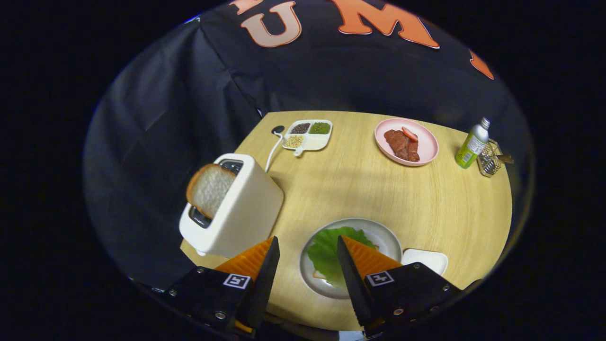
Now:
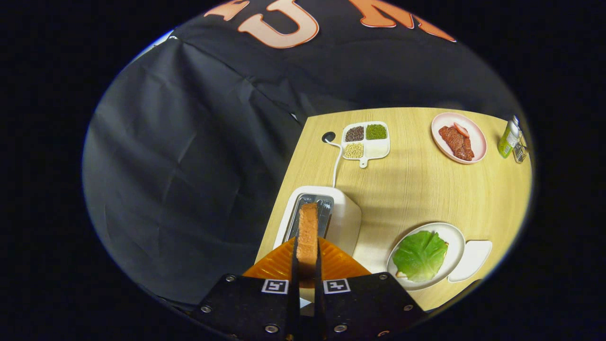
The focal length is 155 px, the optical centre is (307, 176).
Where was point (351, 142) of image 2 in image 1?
[294, 134]
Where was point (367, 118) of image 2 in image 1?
[318, 117]
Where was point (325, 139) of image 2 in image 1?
[274, 131]
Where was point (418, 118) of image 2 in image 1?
[367, 121]
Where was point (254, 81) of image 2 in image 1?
[233, 73]
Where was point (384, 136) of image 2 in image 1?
[326, 132]
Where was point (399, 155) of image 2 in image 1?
[335, 150]
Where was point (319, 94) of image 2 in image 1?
[287, 93]
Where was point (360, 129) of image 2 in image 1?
[307, 125]
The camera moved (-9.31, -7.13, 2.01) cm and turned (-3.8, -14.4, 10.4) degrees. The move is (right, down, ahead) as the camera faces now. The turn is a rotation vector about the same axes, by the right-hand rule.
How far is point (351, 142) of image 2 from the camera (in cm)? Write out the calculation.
Match in image 1: (294, 134)
Lens distortion: too large to triangulate
Depth by eye ≈ 48.8 cm
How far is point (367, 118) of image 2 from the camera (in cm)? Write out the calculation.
Match in image 1: (318, 117)
Lens distortion: too large to triangulate
Depth by eye ≈ 52.0 cm
